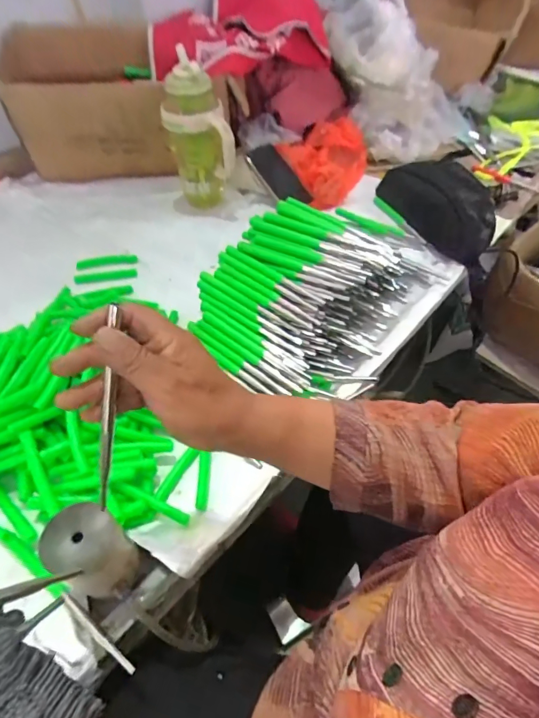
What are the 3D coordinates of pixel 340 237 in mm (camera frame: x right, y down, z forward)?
(100, -171, 576)

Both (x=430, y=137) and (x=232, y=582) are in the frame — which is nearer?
(x=232, y=582)

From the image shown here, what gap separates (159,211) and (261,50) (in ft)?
1.185

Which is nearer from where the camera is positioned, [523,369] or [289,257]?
[289,257]

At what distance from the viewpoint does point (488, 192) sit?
86.1cm

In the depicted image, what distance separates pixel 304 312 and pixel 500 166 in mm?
712

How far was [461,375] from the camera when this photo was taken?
1.224m

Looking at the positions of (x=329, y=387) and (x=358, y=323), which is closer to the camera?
(x=329, y=387)

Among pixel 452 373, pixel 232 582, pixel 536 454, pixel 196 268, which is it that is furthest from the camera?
pixel 452 373

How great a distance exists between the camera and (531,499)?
0.236 m

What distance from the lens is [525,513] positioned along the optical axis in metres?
0.236

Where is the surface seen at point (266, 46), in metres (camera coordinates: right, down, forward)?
(-0.007, -0.616, 0.808)

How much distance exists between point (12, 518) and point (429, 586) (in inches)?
17.50

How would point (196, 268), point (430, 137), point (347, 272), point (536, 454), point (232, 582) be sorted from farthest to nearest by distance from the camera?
point (430, 137) → point (232, 582) → point (196, 268) → point (347, 272) → point (536, 454)

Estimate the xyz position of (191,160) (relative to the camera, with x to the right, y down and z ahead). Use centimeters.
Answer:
(-14.7, -37.7, 77.8)

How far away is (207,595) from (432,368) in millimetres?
855

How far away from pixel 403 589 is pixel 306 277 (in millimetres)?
392

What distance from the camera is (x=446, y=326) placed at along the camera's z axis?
3.835 ft

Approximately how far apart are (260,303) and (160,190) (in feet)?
1.509

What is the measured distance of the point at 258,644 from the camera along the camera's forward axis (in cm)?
82.1

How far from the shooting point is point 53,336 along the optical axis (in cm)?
54.1

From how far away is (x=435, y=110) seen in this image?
3.196 feet

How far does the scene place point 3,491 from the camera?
48.7 centimetres
